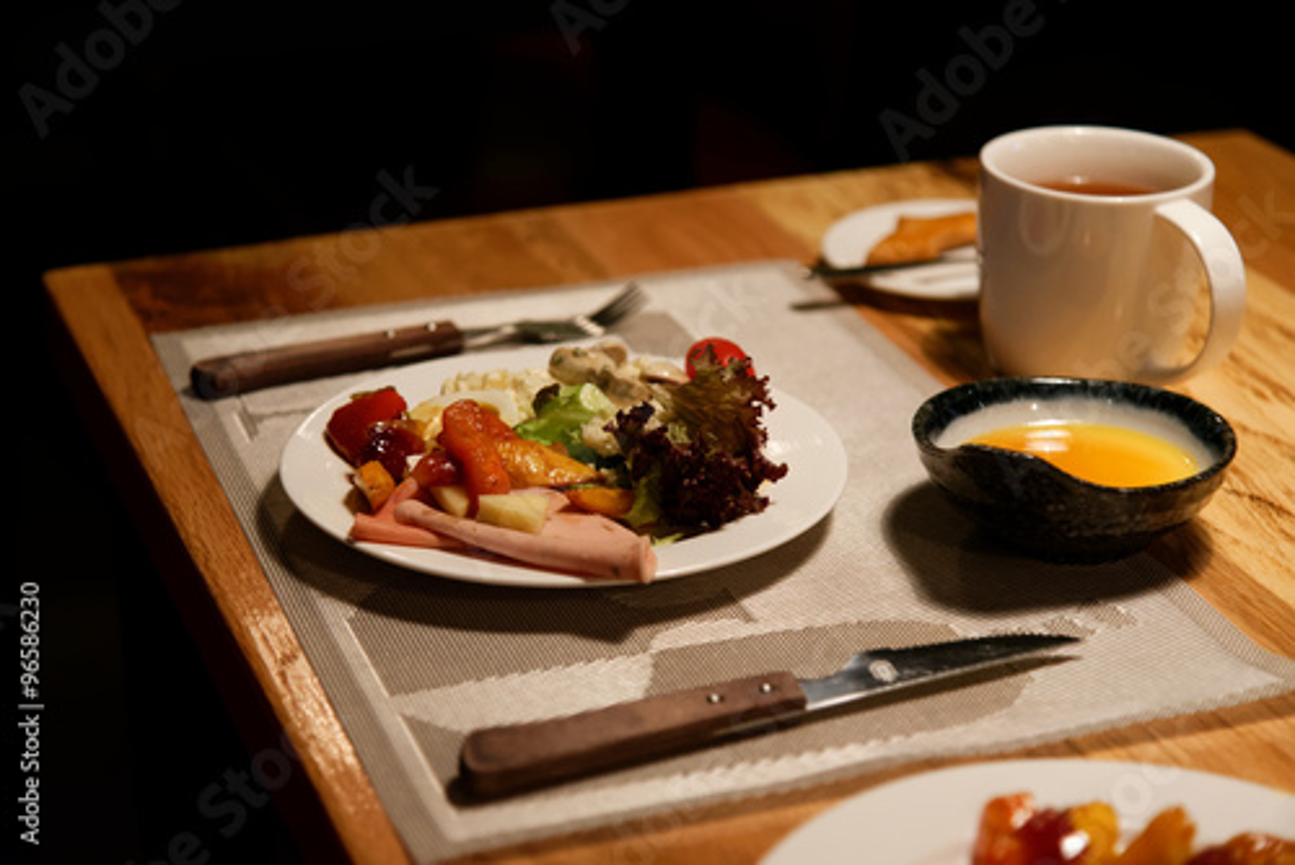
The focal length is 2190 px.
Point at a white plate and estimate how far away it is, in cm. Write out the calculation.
Position in the image: (674, 560)
Endpoints: (281, 472), (840, 493)
Span in pixels = √((840 - 281)² + (493 - 472)²) = 559 px
Actual span ≈ 20.2 cm
Distance = focal length × actual span / span in pixels = 2190 × 20.2 / 559 = 79.1 cm
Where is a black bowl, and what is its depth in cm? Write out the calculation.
Position in the image: (1055, 490)
Endpoints: (918, 449), (1221, 477)
Span in pixels = √((1221 - 918)² + (477 - 449)²) = 304 px
Actual span ≈ 10.6 cm
Distance = focal length × actual span / span in pixels = 2190 × 10.6 / 304 = 76.4 cm
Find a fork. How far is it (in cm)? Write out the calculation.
Position in the image: (392, 350)
Endpoints: (190, 381), (646, 299)
Span in pixels = √((646 - 190)² + (381 - 299)²) = 463 px
Actual span ≈ 19.5 cm
Distance = focal length × actual span / span in pixels = 2190 × 19.5 / 463 = 92.2 cm
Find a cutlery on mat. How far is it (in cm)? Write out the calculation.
Position in the image: (713, 713)
Endpoints: (464, 770), (1076, 640)
Span in pixels = √((1076 - 464)² + (770 - 640)²) = 626 px
Actual span ≈ 19.2 cm
Distance = focal length × actual span / span in pixels = 2190 × 19.2 / 626 = 67.2 cm
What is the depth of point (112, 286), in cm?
101.0
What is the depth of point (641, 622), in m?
0.74
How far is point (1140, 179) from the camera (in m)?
0.94
